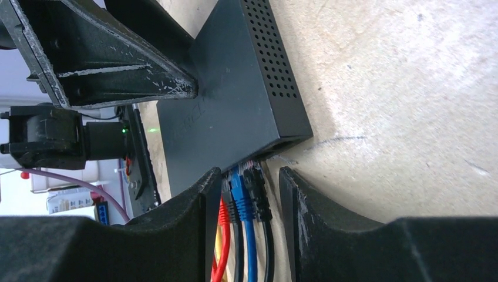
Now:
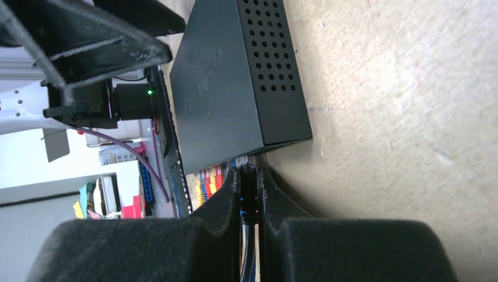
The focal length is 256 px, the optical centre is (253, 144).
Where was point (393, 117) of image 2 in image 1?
[427, 140]
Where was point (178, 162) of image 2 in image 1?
[156, 203]
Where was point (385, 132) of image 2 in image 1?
[420, 153]
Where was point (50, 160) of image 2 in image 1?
out of view
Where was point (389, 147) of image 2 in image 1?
[425, 166]
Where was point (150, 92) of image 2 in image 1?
[124, 131]
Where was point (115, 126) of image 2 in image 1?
[82, 167]
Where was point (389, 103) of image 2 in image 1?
[421, 129]
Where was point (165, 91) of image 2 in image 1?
[142, 129]
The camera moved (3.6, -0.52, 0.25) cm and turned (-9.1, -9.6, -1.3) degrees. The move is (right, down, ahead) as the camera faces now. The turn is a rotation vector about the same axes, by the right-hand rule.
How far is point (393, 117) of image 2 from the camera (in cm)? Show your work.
Match in image 1: (427, 140)
Lens distortion: small
With the camera's turn undone = (427, 140) rotated by (9.1, 9.6, 1.3) degrees = (503, 100)
Shift in x = 503 - 393 = 110 px
Pixels from centre = 503 - 253 = 250 px
Depth = (focal length · move right - pixels from centre · move ahead) / shift = (256 · 3.6 - 250 · 0.25) / 110 = (921.6 - 62.5) / 110 = 859.1 / 110 = 7.8 cm
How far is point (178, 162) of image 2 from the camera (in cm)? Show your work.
Match in image 1: (156, 203)
Lens distortion: small
With the camera's turn undone = (156, 203) rotated by (9.1, 9.6, 1.3) degrees = (203, 158)
Shift in x = 203 - 178 = 25 px
Pixels from centre = 203 - 253 = -50 px
Depth = (focal length · move right - pixels from centre · move ahead) / shift = (256 · 3.6 - (-50) · 0.25) / 25 = (921.6 - (-12.5)) / 25 = 934.1 / 25 = 37.4 cm
